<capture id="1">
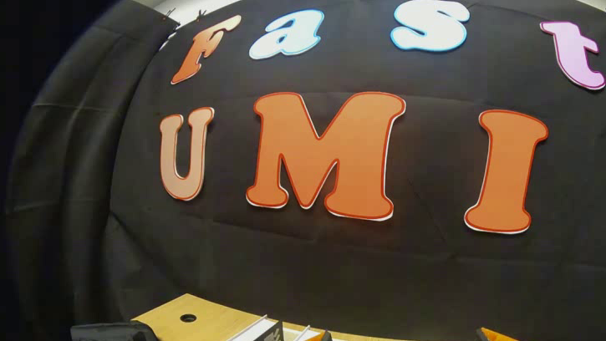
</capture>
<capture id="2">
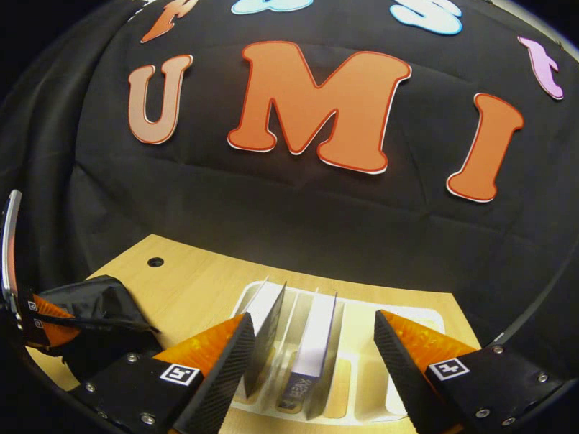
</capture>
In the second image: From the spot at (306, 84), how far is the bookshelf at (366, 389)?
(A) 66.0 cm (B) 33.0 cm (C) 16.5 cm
(A)
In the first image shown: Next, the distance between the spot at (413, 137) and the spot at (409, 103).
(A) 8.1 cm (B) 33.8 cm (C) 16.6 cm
(A)
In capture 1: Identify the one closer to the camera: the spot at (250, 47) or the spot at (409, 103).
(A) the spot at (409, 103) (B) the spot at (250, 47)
(A)
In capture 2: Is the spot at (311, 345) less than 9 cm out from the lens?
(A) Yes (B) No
(B)
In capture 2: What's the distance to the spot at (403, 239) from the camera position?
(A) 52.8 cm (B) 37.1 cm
(A)
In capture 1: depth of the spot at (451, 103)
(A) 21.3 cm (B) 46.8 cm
(B)
